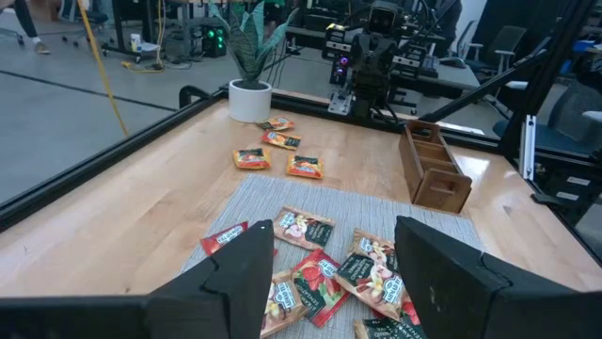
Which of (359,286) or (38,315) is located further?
(359,286)

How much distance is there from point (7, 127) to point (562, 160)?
121.67 inches

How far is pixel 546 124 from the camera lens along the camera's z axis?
237.4cm

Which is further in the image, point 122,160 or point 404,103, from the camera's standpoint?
point 404,103

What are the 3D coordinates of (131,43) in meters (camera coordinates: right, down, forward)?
(-2.078, -1.552, 3.637)

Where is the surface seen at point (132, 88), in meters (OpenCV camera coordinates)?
(-1.782, -0.869, 3.142)

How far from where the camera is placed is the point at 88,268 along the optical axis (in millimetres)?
301

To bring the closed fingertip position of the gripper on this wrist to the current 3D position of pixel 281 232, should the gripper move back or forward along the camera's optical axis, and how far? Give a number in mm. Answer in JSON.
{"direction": "forward", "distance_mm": 259}

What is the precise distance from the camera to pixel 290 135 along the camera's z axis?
0.65 m

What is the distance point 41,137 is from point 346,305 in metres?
2.62

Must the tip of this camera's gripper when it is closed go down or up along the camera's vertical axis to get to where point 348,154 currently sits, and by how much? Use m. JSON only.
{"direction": "up", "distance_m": 0.054}

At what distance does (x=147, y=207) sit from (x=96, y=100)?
3009 mm

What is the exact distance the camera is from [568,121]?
2088 mm

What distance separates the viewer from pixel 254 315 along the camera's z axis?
79 mm

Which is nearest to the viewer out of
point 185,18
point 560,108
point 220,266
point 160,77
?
point 220,266

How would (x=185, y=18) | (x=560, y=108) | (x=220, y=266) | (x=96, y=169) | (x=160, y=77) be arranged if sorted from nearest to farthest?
(x=220, y=266) < (x=96, y=169) < (x=560, y=108) < (x=160, y=77) < (x=185, y=18)

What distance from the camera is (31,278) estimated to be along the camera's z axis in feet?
0.93

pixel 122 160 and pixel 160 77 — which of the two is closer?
pixel 122 160

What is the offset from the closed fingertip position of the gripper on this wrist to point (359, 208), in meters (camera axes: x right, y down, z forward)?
(0.073, 0.034, 0.343)

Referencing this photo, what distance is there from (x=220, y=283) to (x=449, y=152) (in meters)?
0.55

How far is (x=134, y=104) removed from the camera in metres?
2.79

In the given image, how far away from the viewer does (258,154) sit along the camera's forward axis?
540 millimetres

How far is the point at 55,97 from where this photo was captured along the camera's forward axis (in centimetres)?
271.6

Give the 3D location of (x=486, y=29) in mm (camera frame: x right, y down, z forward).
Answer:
(2340, -1826, 3853)

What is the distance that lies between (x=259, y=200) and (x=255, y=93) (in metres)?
0.30

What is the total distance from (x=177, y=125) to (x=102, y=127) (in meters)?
2.18

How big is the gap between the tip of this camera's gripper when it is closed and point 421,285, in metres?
0.04
